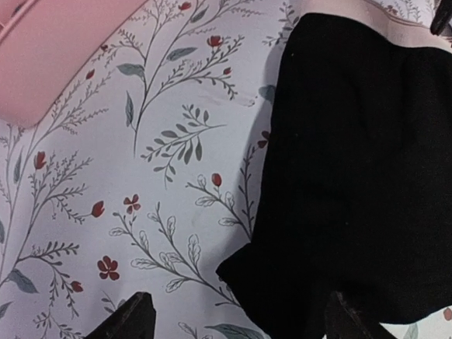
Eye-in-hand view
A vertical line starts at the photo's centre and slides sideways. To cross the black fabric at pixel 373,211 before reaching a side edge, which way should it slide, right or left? right
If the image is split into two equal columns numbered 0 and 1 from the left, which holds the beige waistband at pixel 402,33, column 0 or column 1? column 1
